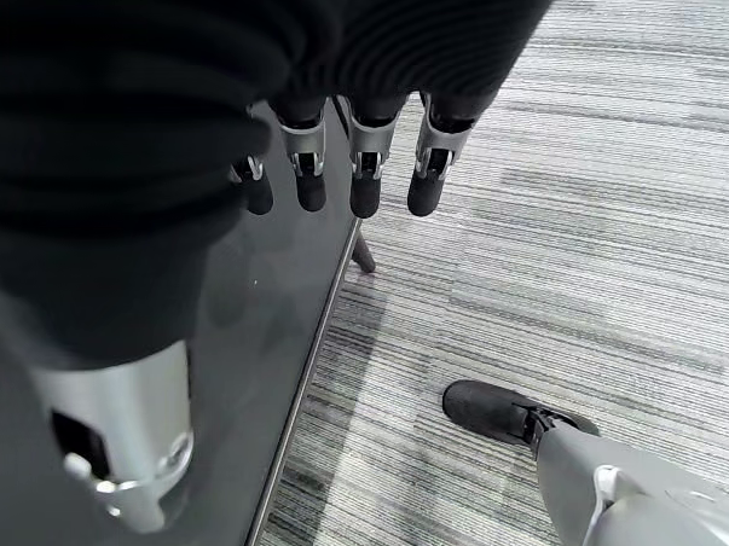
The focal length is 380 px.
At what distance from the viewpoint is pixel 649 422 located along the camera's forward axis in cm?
47.8

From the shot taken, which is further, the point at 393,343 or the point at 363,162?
the point at 393,343

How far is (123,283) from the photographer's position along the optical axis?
56 mm

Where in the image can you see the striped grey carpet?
(597, 228)

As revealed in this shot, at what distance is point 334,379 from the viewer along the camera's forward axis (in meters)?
0.57

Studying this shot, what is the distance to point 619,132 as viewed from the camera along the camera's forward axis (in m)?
0.60

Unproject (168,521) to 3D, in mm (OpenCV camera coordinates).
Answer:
(-113, 144, 206)

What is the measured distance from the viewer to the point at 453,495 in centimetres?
49.2

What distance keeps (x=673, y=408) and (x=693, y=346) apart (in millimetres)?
82

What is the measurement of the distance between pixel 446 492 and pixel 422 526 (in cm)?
5.4

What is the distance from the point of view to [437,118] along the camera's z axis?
0.10m

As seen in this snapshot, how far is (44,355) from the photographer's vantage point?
0.06 m

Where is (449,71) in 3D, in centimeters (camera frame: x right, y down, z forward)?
(1.6, -3.9, 7.8)

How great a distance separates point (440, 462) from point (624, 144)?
0.52m

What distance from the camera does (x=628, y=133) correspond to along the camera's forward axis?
59.6 centimetres

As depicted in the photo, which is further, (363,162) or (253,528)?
(253,528)

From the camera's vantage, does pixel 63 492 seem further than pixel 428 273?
No

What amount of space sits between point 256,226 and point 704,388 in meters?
0.56
